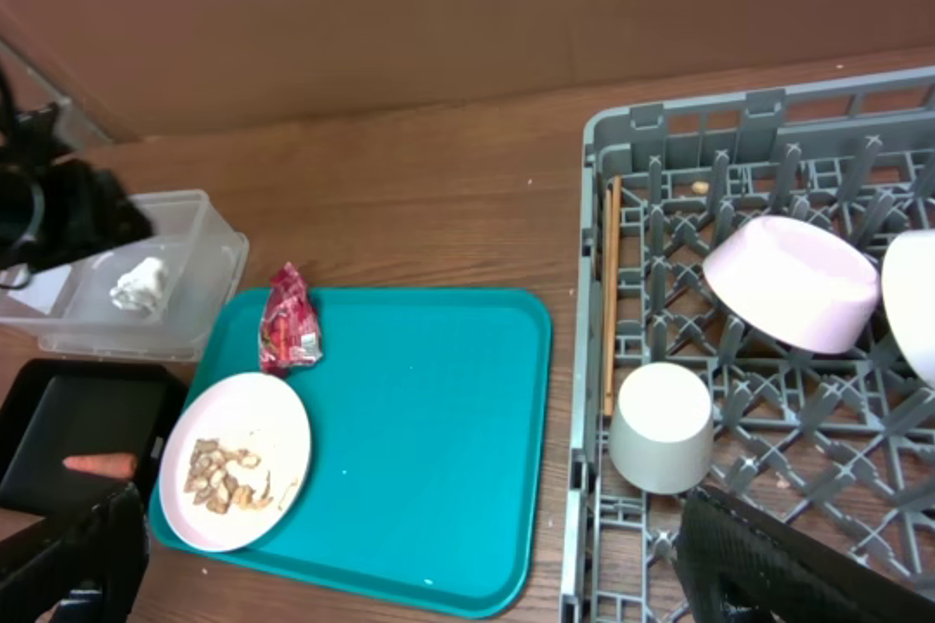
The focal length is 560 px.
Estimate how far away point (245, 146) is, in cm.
88.3
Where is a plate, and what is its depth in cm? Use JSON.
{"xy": [248, 414], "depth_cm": 62.1}
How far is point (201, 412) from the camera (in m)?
0.637
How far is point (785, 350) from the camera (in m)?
0.461
